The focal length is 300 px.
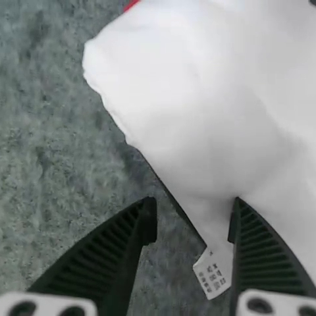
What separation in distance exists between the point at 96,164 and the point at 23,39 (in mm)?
77

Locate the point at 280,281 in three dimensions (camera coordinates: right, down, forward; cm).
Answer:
(3.5, 3.5, 8.2)

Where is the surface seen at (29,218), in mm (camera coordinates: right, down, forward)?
(-73, 34, 175)

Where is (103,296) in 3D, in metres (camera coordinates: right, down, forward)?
(-0.015, 0.038, 0.083)

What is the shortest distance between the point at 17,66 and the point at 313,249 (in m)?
0.176

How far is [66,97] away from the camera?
16.8 cm

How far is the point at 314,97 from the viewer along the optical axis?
130 mm

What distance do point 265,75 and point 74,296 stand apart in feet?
0.376

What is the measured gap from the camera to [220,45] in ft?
0.431

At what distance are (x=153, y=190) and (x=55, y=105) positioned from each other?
72 mm

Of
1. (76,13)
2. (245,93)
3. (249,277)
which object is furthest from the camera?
(76,13)

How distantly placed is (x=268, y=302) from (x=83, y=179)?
0.125 metres

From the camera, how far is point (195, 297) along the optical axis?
0.177 m

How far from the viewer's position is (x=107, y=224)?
0.361 feet

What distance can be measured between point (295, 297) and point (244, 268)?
0.060 feet

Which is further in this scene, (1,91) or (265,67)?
(1,91)

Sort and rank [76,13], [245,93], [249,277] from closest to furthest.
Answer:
[249,277]
[245,93]
[76,13]

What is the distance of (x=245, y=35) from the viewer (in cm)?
13.2

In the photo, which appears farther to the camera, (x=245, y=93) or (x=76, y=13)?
(x=76, y=13)

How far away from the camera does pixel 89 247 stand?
99mm

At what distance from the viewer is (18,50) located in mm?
167

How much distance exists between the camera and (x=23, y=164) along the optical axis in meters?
0.172

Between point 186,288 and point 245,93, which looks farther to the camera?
point 186,288
